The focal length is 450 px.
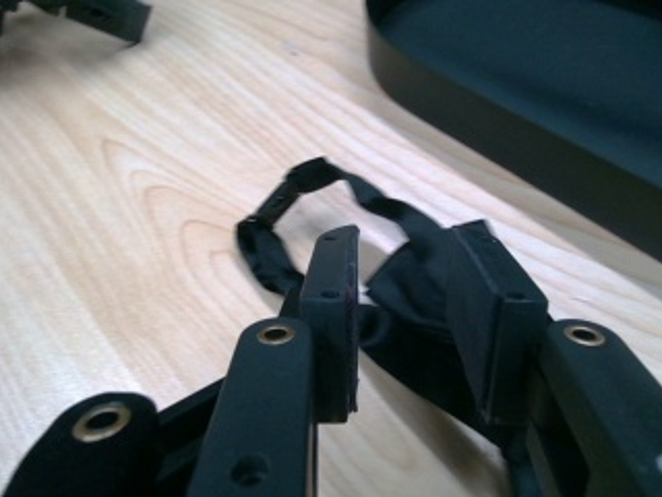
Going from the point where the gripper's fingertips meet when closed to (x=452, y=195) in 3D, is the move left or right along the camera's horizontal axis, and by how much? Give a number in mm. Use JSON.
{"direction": "right", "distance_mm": 31}

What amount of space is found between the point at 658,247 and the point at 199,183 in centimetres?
17.9

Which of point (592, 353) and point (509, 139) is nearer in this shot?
point (592, 353)

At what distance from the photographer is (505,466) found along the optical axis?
4.53 inches

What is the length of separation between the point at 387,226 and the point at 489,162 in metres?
0.05

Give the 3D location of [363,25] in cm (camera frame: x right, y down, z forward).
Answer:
(1.9, -12.9, 26.0)

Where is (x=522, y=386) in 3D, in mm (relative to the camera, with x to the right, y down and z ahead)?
(34, 24, 76)

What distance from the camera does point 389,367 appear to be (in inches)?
5.14

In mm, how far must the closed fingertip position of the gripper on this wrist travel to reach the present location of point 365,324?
27

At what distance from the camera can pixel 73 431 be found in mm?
58

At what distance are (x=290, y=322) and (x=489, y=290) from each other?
0.03 m

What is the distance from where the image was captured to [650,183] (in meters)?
0.13

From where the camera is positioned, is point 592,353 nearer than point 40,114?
Yes

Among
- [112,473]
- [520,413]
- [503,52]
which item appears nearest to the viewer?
[112,473]

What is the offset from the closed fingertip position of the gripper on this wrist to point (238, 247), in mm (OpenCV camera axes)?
(-51, -7, 55)

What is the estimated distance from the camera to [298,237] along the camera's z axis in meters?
0.17

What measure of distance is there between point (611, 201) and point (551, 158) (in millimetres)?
26

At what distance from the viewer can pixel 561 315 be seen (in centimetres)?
14.1

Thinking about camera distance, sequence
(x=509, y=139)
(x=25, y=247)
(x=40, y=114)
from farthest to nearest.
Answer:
(x=40, y=114)
(x=25, y=247)
(x=509, y=139)

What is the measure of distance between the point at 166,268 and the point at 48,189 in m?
0.08

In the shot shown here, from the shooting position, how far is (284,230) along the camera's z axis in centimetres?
17.8

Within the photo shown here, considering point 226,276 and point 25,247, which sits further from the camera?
point 25,247

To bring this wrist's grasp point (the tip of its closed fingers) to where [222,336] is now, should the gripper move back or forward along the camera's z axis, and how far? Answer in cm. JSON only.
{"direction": "forward", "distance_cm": 4.3}

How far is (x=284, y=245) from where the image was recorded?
17.1 cm

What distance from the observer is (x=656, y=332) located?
0.440 ft

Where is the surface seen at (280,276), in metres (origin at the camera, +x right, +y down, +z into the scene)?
(-0.017, 0.010, 0.158)

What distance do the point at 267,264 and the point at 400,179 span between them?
0.219 ft
